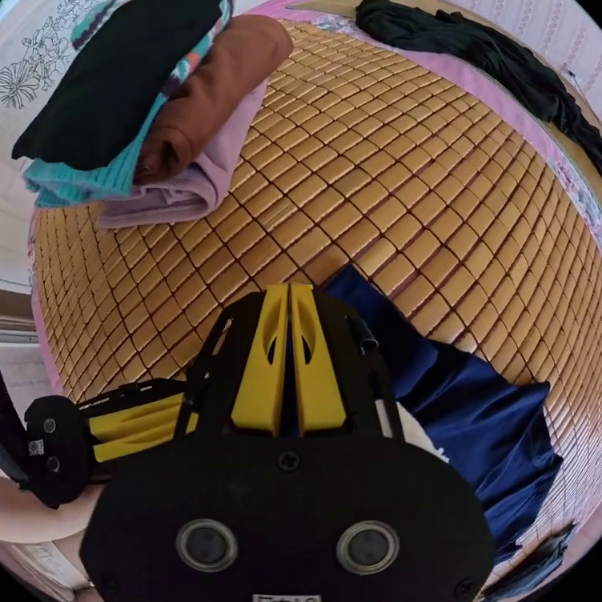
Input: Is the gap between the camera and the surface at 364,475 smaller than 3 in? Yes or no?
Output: yes
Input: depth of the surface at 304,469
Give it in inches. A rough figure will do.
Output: ~2 in
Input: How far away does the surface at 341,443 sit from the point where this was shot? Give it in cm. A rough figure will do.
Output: ~5 cm
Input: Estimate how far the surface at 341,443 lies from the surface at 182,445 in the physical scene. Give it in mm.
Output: ~41 mm
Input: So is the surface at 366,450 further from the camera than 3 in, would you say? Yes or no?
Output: no
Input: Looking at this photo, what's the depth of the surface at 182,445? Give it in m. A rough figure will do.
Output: ~0.05 m
